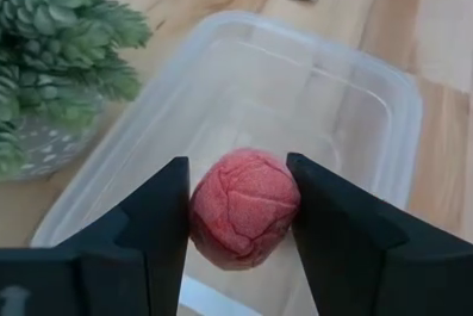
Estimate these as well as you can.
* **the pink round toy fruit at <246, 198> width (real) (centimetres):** 2.3
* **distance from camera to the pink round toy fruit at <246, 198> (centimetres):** 8.5
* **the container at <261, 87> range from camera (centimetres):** 25.8
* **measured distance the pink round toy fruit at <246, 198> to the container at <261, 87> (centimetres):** 17.8
